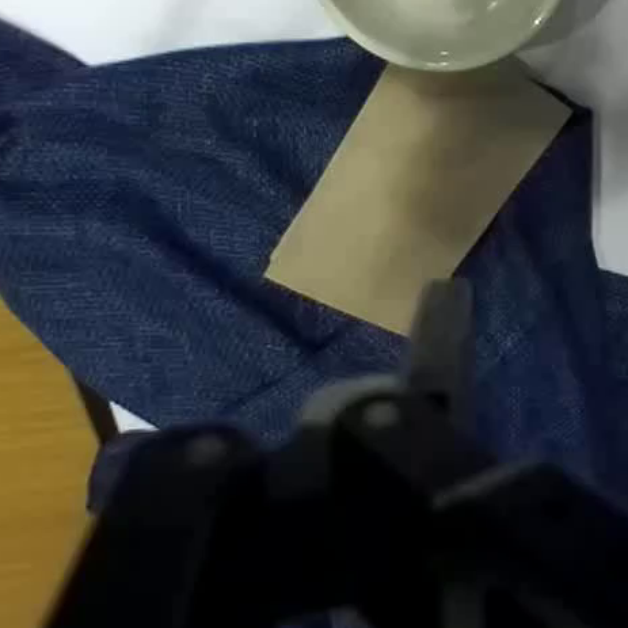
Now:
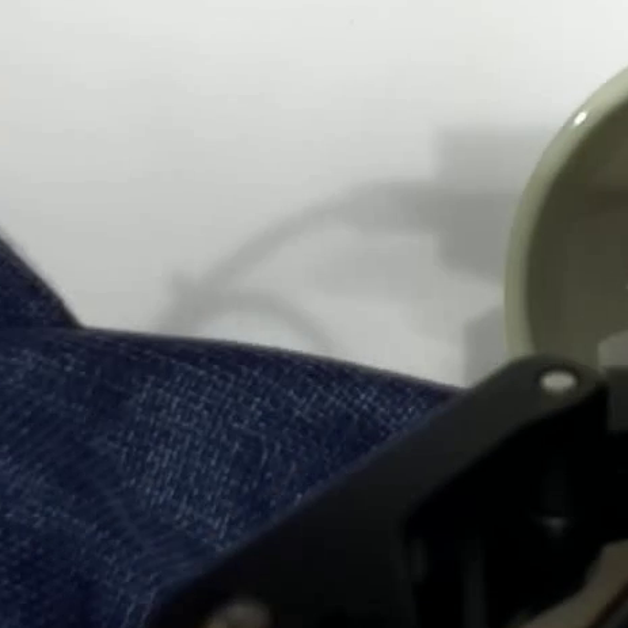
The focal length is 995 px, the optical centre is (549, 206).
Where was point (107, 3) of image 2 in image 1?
out of view
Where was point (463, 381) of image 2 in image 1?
[313, 32]
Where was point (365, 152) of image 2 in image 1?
out of view
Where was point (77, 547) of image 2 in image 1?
[138, 181]
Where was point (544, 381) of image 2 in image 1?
on the gripper
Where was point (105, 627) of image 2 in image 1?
[169, 217]
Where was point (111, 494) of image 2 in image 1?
[146, 146]
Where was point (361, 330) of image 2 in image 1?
[247, 20]
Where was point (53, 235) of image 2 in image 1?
[52, 17]
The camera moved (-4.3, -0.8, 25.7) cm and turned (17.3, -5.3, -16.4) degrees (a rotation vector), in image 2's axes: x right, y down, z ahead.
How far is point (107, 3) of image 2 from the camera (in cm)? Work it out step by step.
Match in image 1: out of view, so can't triangulate
Depth by eye ≈ 29.4 cm
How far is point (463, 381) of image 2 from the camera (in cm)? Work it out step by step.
Match in image 1: (313, 32)
Lens distortion: small
Corrected for the turn = (313, 32) rotated by (-17.3, 5.3, 16.4) degrees = (425, 286)
Shift in y = 286 − 381 = -95 px
Pixels from centre = 286 − 206 = 80 px
Depth = (focal length × move down − pixels from centre × move ahead) / shift = (995 × (-0.8) − 80 × 25.7) / (-95) = (-796 − 2056) / (-95) = -2852 / (-95) = 30.0 cm
